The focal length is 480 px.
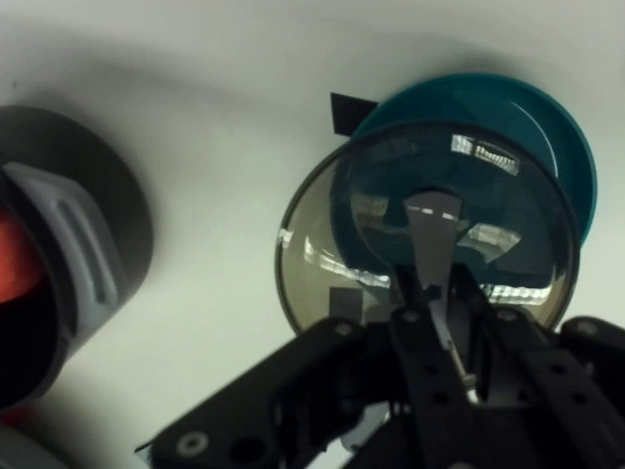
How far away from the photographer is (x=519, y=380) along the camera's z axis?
3.88 inches

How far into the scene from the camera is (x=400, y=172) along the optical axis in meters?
0.164

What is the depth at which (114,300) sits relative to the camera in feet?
0.584

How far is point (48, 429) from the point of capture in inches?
12.48

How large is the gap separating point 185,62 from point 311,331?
0.484 ft

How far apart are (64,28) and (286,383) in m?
0.193

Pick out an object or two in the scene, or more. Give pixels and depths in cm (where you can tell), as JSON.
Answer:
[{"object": "see-through grey lid", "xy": [370, 196]}, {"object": "black saucepan", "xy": [104, 156], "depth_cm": 22.8}, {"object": "small teal frying pan", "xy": [474, 98], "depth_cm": 19.9}]

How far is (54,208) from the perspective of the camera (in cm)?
16.4

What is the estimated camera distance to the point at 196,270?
0.844 ft

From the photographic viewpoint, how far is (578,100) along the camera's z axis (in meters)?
0.201

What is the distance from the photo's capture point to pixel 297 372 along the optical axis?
104 millimetres

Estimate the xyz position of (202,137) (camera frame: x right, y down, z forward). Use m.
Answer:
(-0.051, -0.046, 0.227)

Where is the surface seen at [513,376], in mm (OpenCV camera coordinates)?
(44, 31, 102)

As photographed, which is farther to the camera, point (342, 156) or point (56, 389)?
point (56, 389)

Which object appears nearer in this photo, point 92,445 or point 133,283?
point 133,283

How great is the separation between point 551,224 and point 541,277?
2.1cm

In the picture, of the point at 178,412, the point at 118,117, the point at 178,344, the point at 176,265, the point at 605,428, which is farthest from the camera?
the point at 178,412

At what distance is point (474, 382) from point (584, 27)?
6.01 inches
